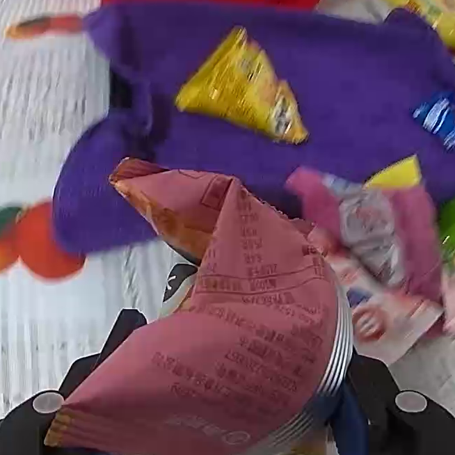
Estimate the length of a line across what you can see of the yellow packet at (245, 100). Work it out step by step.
Physical span ≈ 8.4 cm
Edge pixels: (203, 62), (295, 144)
Apparent span = √((295 - 203)² + (144 - 62)²) = 123 px
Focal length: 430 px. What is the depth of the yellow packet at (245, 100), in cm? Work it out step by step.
Depth = focal length · physical span / apparent span = 430 · 8.4 / 123 = 29.4 cm
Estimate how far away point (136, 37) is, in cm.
32.6
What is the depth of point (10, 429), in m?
0.064
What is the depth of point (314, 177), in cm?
20.3
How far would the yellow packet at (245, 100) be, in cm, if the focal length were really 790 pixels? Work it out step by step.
Depth = focal length · physical span / apparent span = 790 · 8.4 / 123 = 54.0 cm
